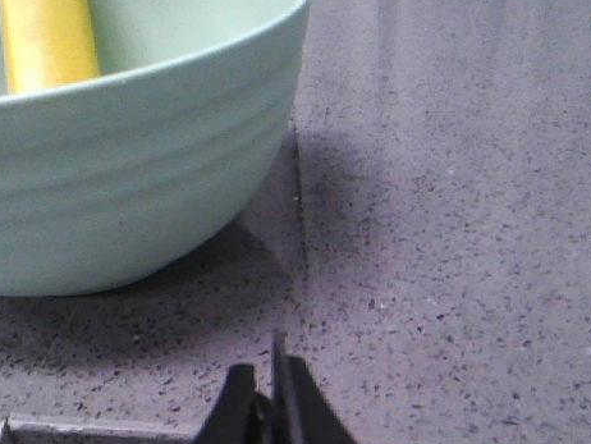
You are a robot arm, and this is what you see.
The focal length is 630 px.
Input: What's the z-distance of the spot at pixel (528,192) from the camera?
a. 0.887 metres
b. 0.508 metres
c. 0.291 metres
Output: c
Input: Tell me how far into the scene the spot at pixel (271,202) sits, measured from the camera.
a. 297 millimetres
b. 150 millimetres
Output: a
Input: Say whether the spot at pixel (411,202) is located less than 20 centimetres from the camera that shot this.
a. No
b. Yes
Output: a
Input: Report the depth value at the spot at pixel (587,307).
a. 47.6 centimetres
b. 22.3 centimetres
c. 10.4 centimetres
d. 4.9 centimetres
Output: b
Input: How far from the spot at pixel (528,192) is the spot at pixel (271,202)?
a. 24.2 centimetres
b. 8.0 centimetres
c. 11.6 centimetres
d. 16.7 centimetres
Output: c
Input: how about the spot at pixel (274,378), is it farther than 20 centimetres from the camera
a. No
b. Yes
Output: a
